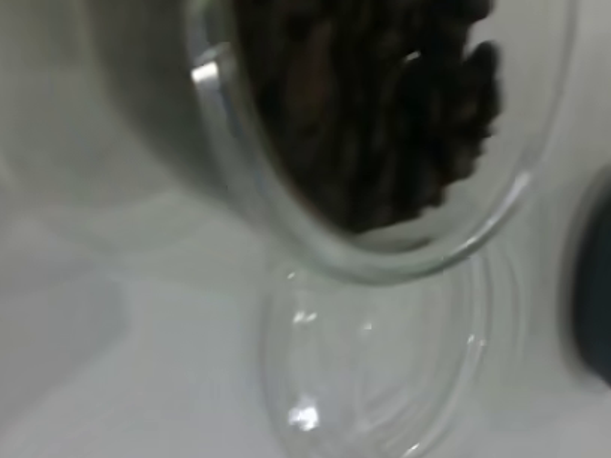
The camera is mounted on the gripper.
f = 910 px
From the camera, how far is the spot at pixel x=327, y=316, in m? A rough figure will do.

Around 0.25 meters.

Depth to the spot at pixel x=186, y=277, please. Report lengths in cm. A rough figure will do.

22 centimeters from the camera.

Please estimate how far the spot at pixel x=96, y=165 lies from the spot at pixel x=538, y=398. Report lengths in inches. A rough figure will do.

I'd say 8 inches.

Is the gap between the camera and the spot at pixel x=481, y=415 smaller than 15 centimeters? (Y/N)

N

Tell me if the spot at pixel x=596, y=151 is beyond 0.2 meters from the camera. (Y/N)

Y

